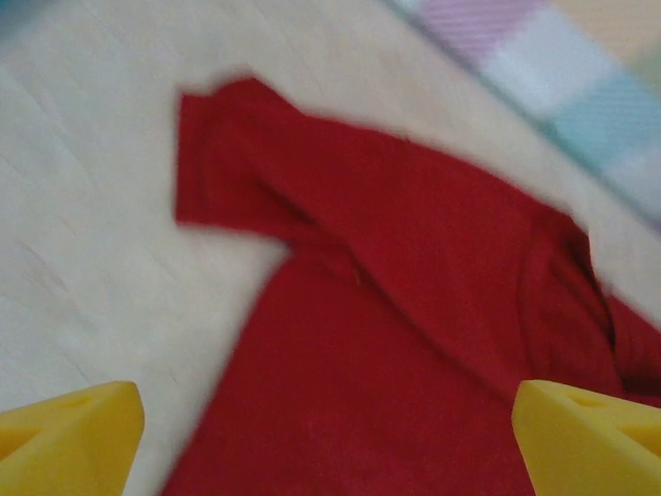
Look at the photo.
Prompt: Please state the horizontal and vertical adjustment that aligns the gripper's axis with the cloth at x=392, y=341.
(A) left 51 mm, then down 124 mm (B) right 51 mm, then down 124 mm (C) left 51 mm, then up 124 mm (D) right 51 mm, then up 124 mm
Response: (B) right 51 mm, then down 124 mm

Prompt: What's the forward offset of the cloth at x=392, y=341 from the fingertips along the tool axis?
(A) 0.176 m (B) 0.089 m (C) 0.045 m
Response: (A) 0.176 m

